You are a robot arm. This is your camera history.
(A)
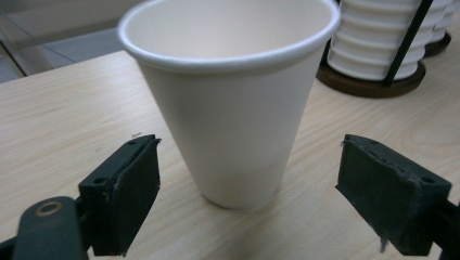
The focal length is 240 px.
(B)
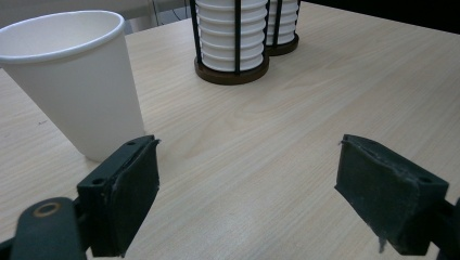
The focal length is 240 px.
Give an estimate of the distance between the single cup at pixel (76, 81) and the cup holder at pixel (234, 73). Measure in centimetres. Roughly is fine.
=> 18 centimetres
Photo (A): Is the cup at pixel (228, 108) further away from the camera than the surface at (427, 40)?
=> no
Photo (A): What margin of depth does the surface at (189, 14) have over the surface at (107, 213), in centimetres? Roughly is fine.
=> 7 centimetres
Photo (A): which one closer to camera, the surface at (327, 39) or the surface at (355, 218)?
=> the surface at (327, 39)
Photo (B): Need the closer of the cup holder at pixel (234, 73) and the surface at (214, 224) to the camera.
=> the surface at (214, 224)
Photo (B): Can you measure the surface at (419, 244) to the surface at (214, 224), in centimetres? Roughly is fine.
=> 12 centimetres
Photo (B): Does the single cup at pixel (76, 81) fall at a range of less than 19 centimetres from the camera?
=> yes
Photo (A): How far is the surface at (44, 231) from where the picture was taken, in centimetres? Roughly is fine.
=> 5 centimetres
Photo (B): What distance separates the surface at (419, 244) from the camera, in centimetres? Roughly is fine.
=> 7 centimetres
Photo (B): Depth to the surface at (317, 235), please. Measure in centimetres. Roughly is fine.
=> 16 centimetres
